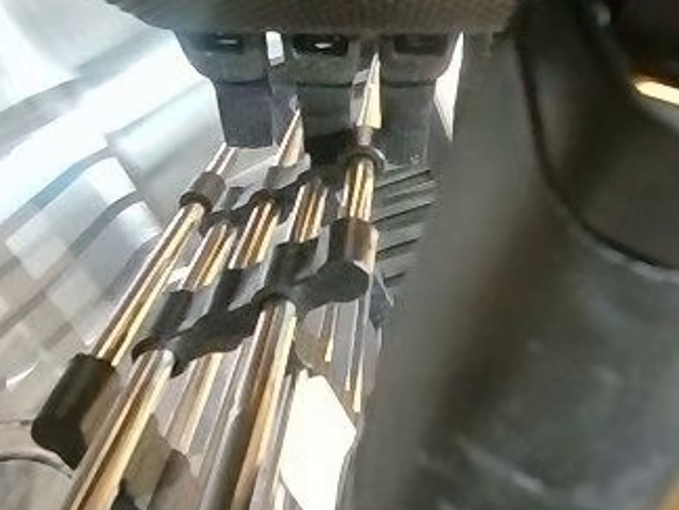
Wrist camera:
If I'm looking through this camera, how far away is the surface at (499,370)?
59 millimeters
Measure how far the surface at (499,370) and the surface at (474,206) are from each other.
16 millimeters
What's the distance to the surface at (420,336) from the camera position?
67 millimeters
